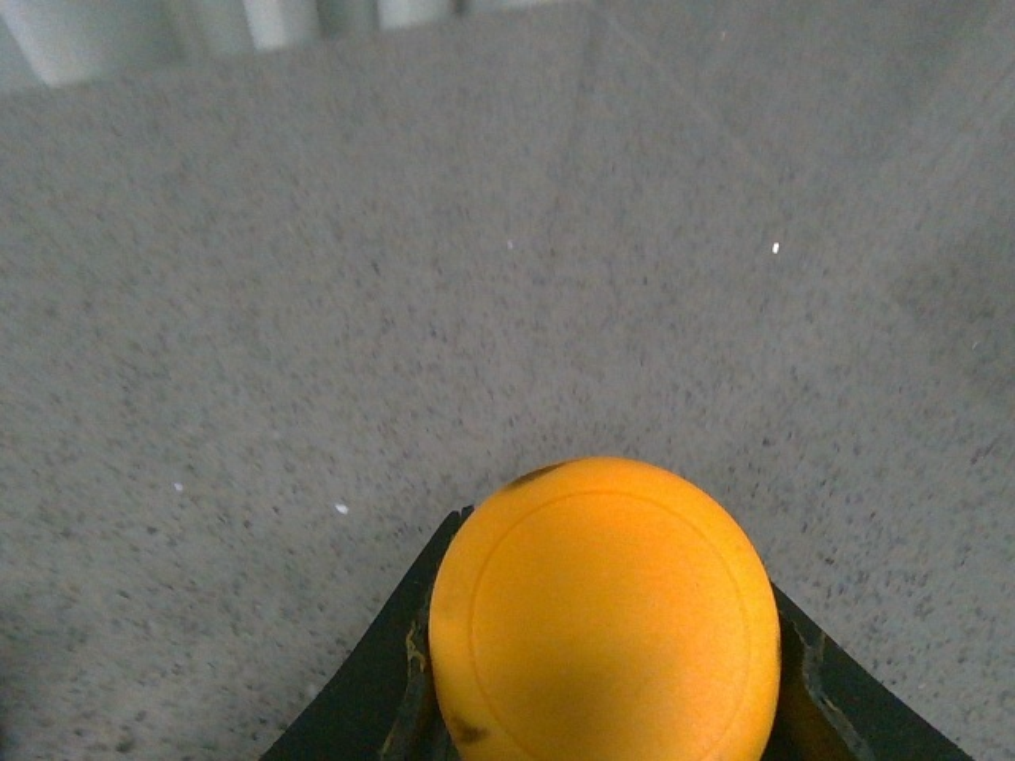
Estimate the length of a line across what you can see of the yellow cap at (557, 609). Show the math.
True span ≈ 3.8 cm
Edge pixels: (432, 609), (774, 609)
Apparent span = 774 - 432 = 342 px
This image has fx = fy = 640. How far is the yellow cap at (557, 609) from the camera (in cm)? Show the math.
Depth = focal length * true span / apparent span = 640 * 3.8 / 342 = 7.1 cm
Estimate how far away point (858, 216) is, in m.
0.319
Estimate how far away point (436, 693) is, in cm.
6.6
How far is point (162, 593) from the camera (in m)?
0.192
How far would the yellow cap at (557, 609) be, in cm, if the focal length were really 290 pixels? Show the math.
Depth = focal length * true span / apparent span = 290 * 3.8 / 342 = 3.2 cm
